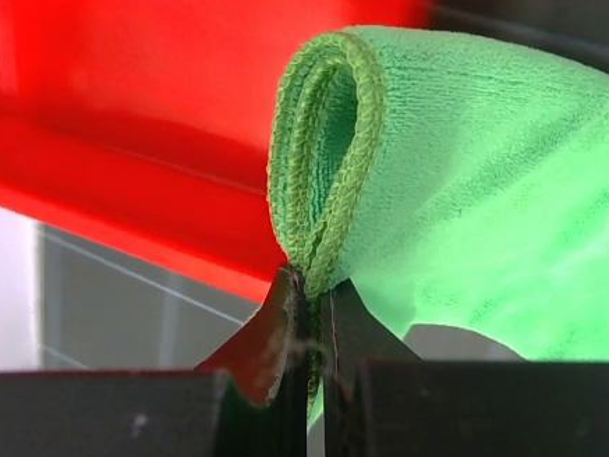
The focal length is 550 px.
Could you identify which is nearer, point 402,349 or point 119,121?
point 402,349

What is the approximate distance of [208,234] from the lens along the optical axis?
0.907ft

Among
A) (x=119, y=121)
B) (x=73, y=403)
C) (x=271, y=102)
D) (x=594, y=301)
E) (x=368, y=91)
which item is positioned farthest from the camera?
(x=119, y=121)

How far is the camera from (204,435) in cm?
3.6

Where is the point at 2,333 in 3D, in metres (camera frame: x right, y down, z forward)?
(-0.259, 0.090, 0.481)

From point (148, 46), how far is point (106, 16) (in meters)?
0.032

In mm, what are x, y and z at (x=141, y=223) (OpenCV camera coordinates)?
(-82, -3, 279)

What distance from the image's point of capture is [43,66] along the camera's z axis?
35.1 cm

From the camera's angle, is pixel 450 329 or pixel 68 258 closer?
pixel 450 329

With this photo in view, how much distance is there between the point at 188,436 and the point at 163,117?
31.4 centimetres

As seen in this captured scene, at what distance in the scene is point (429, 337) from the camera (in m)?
0.313

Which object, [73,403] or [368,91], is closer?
[73,403]

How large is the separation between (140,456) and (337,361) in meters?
0.055

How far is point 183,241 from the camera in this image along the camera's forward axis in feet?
0.885

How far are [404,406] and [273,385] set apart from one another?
0.135 feet

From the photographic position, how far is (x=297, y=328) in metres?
0.103

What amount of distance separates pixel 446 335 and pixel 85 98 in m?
0.263

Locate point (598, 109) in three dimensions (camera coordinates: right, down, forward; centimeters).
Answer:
(10.3, -4.2, 18.5)

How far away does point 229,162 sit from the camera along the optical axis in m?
0.320

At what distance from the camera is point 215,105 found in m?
0.312

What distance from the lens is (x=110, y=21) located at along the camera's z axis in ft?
1.054

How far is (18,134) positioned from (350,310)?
31.3 cm

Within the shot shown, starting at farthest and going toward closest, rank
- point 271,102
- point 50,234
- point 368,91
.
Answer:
1. point 50,234
2. point 271,102
3. point 368,91
